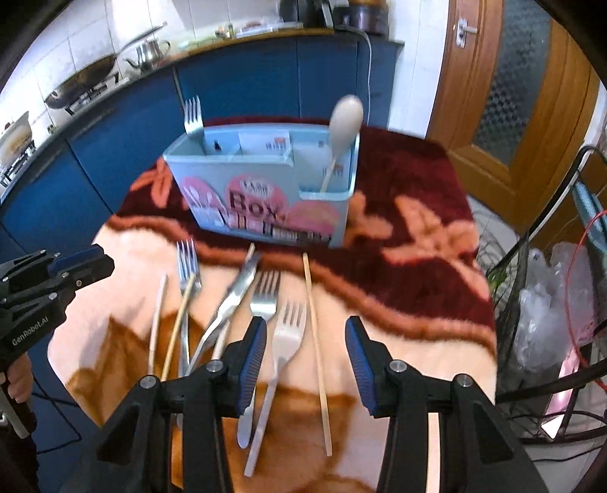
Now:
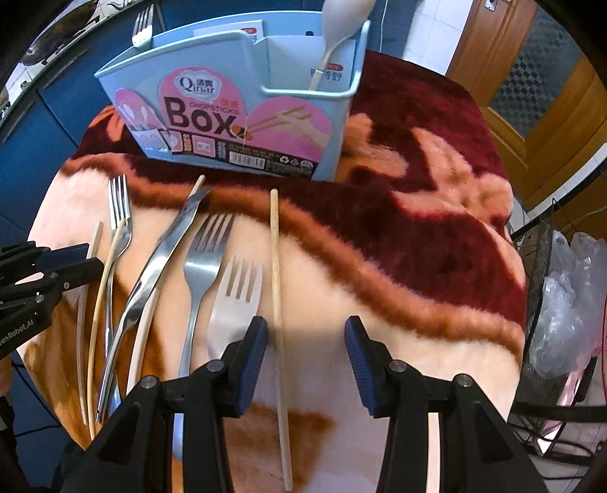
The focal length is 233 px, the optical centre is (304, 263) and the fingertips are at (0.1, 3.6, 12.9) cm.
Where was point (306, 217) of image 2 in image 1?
[326, 271]
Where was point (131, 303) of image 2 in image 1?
[207, 332]
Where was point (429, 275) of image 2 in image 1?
[409, 300]
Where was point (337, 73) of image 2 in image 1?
[340, 172]
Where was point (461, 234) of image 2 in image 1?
[431, 271]
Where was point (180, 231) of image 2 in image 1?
[245, 284]
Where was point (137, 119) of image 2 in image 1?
[200, 200]
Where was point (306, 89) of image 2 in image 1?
[322, 189]
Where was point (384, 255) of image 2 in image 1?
[378, 291]
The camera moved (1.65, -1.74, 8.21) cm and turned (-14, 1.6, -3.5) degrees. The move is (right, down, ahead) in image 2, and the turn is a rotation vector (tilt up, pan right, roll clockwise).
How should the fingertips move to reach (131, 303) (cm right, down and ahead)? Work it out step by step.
In image 1: (207, 332)
Lens distortion: too large to triangulate
Estimated depth ~ 11.7 cm
Right of the camera ~ -11.0 cm
Down from the camera ~ 2.5 cm
From the fingertips = (right, down, depth) - fingertips = (-11.0, 2.5, 11.7) - (0.1, 3.6, 12.9) = (-11.1, -1.1, -1.2) cm
Is that point where the fingertips would close? no
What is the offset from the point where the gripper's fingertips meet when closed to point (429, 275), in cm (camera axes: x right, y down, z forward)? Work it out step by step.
In image 1: (409, 300)
Lens distortion: large, but it mostly cancels out here
Corrected for the turn = (409, 300) rotated by (14, -1.6, 3.5) degrees = (399, 249)
Parallax in x = 399 - 429 = -30 px
Pixels from centre = 399 - 304 = 95 px
Depth = (focal length * move right - pixels from centre * move ahead) / parallax = (233 * 1.65 - 95 * 8.21) / (-30) = (384.45 - 779.95) / (-30) = -395.5 / (-30) = 13.2 cm
Right of the camera ~ 7.9 cm
Down from the camera ~ 0.8 cm
From the fingertips = (right, down, depth) - fingertips = (7.9, 0.8, 13.2) - (0.1, 3.6, 12.9) = (7.8, -2.8, 0.3) cm
Is that point where the fingertips would close? no
